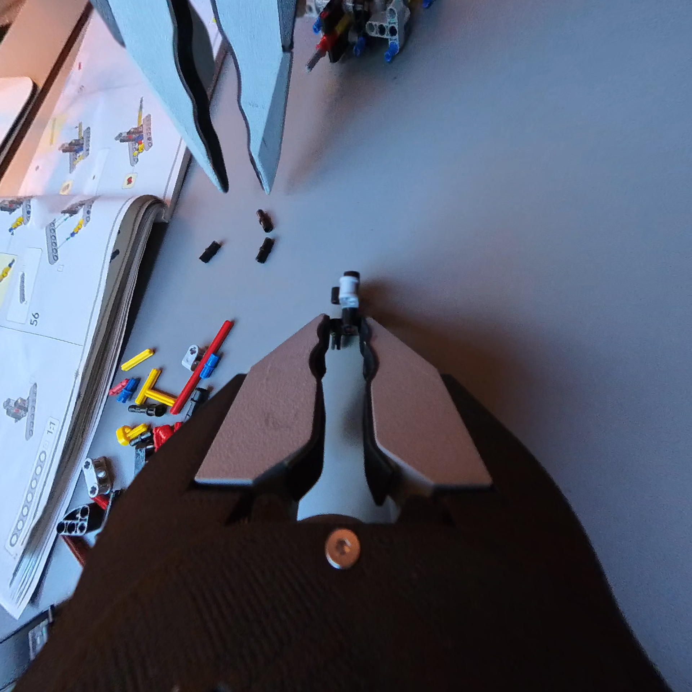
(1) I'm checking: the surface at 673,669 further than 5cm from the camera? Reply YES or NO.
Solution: YES.
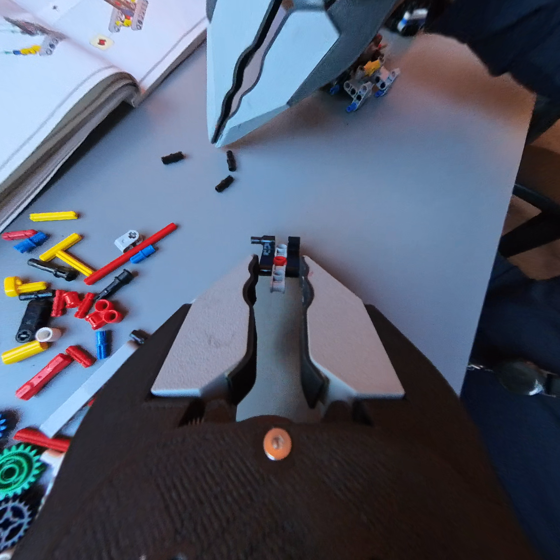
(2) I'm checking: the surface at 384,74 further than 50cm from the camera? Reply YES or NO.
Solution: NO.
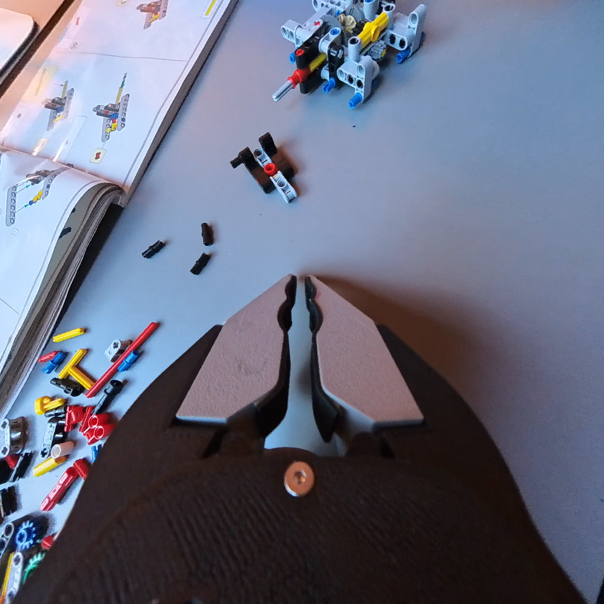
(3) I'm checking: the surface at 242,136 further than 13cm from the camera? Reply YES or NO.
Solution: YES.
